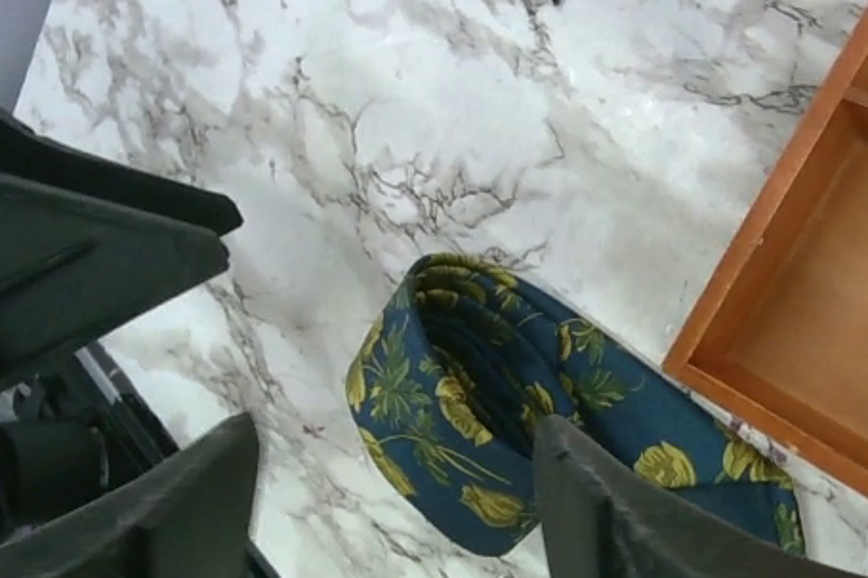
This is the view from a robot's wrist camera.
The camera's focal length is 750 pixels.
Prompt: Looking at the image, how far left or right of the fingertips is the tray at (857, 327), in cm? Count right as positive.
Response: +14.2

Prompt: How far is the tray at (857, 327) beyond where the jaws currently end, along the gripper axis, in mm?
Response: 69

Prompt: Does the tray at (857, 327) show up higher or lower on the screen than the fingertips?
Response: higher

